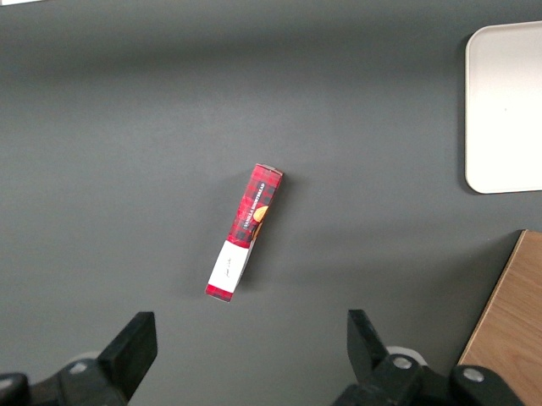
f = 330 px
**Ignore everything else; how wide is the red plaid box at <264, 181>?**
Looks like 4.1 cm.

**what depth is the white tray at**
The depth is 51.7 cm.

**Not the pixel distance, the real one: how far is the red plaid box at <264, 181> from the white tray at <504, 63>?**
Just about 42.5 cm.

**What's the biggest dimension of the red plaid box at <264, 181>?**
Estimated 21.7 cm.

